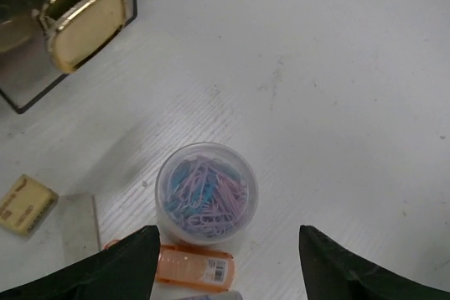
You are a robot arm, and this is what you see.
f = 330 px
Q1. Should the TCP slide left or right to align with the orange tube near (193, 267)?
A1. left

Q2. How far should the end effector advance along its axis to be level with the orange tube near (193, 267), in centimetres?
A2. 1.7

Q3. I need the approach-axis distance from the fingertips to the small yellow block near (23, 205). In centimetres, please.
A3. 4.0

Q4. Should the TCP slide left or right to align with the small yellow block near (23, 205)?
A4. left

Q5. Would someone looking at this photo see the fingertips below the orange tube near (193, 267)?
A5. no

